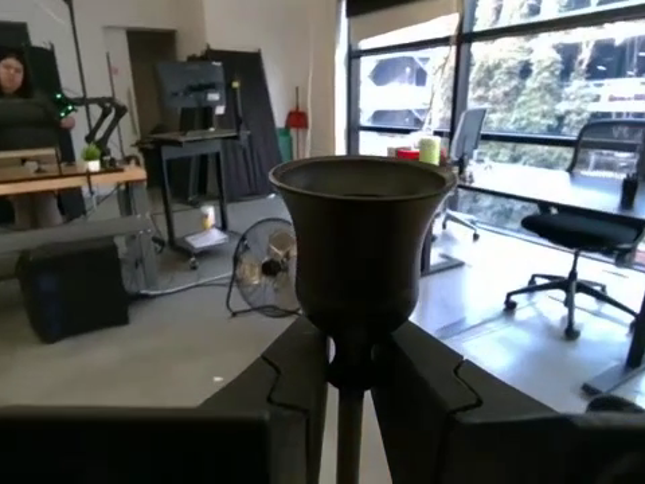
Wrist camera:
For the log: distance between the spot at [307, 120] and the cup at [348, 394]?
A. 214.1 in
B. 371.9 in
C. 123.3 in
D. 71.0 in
A. 214.1 in
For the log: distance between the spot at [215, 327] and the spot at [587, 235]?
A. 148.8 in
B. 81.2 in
B. 81.2 in
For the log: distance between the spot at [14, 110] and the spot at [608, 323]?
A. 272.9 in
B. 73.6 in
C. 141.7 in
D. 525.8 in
C. 141.7 in
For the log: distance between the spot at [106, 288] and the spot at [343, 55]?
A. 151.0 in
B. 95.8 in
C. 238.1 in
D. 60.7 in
A. 151.0 in
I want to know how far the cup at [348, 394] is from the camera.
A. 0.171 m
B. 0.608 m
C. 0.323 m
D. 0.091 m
D. 0.091 m
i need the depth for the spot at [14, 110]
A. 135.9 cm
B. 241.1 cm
B. 241.1 cm
